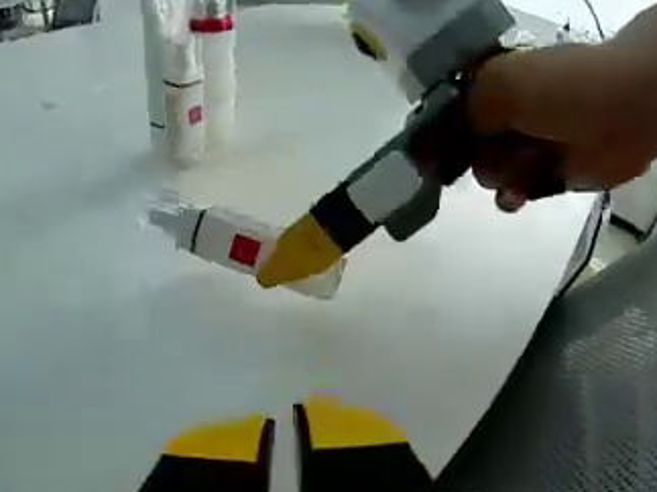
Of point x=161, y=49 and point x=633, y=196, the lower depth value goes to point x=161, y=49.
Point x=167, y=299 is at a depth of 25 cm.
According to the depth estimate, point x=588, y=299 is 28 cm from the camera.
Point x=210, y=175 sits 37 cm from the camera.
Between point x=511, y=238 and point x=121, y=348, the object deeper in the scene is point x=511, y=238.
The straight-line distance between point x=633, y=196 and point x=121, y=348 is 234 cm.
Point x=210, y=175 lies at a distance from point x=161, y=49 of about 12 cm.
